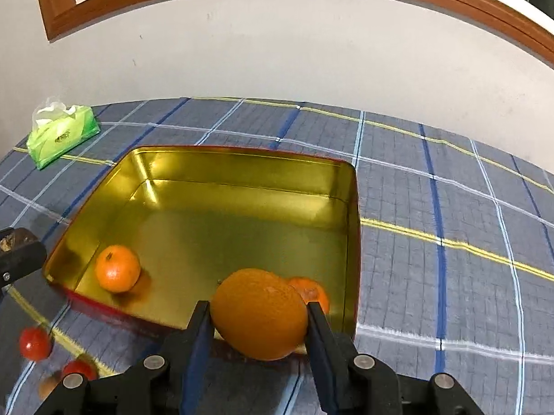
(1) To focus on the large orange citrus fruit seen at x=260, y=315 instead of the green tissue pack seen at x=59, y=127, should a photographer set the lens farther or nearer? Return JSON.
Solution: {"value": "nearer"}
(2) A curtain is raised over the photo from its bottom edge. Which of the large orange citrus fruit seen at x=260, y=315 or the green tissue pack seen at x=59, y=127 gets covered first? Return JSON.
Solution: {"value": "the large orange citrus fruit"}
(3) With a depth crop keeping only points closer than some threshold, which of the large orange citrus fruit seen at x=260, y=315 or the green tissue pack seen at x=59, y=127 could be kept while the other is removed? Return JSON.
Solution: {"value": "the large orange citrus fruit"}
(4) Viewed from the camera, which direction does the large orange citrus fruit seen at x=260, y=315 move if it trades places with the green tissue pack seen at x=59, y=127: right or left? Return JSON.
Solution: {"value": "left"}
(5) To hold on to the green tissue pack seen at x=59, y=127 with a single half-width crop, which side should I cut away, left or right? Return JSON.
Solution: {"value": "right"}
